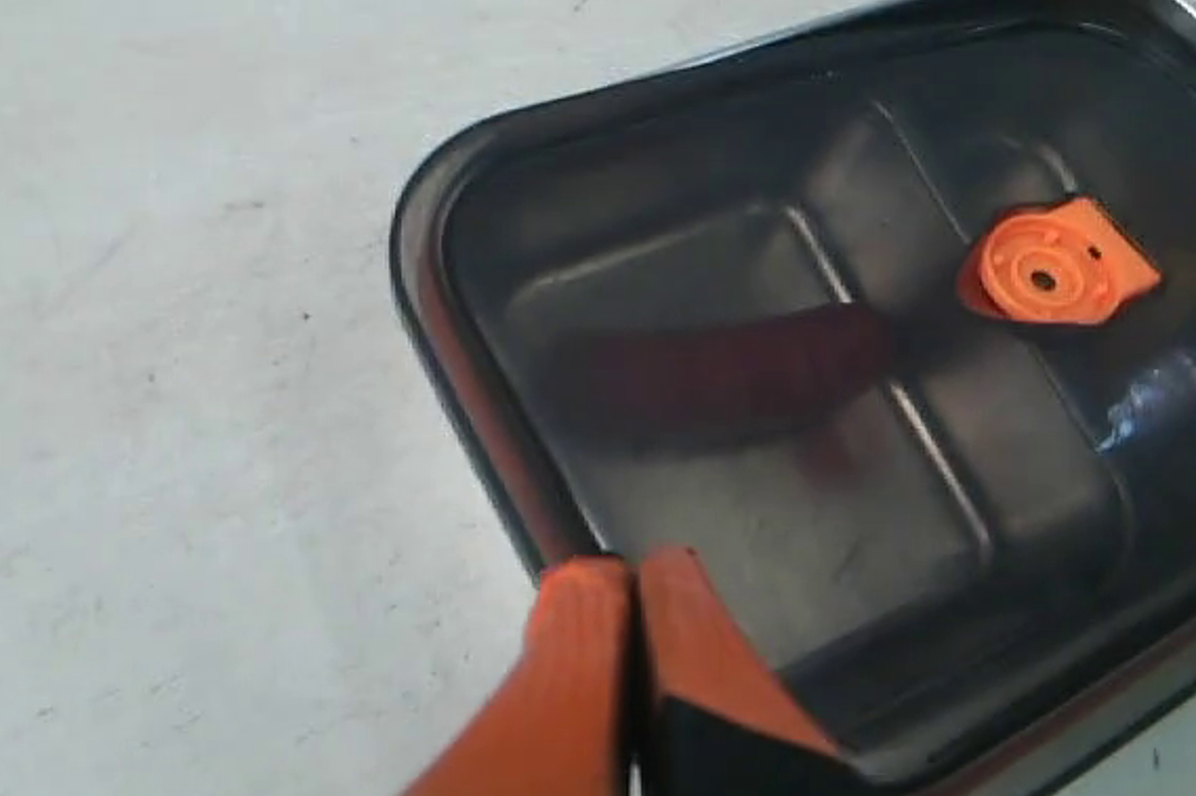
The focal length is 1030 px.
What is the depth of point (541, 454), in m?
0.195
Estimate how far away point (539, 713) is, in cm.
8.2
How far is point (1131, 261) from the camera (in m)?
0.223
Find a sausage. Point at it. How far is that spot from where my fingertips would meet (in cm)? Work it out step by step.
Where the fingertips would meet: pixel (636, 631), depth: about 12.0 cm
Sausage: pixel (707, 374), depth: about 25.0 cm
Forward = object depth - fingertip depth = 25.0 - 12.0 = 13.0 cm
Right of the fingertips: about 1.9 cm
Down from the fingertips: about -2.7 cm
Total distance = sqrt(forward^2 + right^2 + down^2) = sqrt(13.0^2 + 1.9^2 + (-2.7)^2) = 13.4 cm
